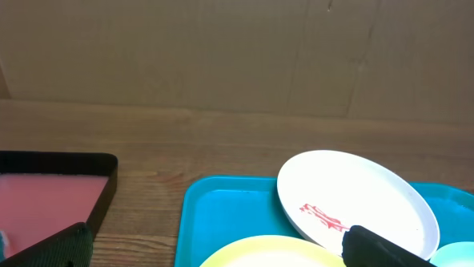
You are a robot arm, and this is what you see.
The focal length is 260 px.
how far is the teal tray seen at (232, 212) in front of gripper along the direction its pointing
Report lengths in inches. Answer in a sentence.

Looking down the gripper's axis, the fingertips are behind the teal tray by 7.4 in.

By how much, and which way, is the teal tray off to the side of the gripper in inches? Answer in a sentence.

To be in line with the teal tray, the fingertips should slide 0.7 in to the right.

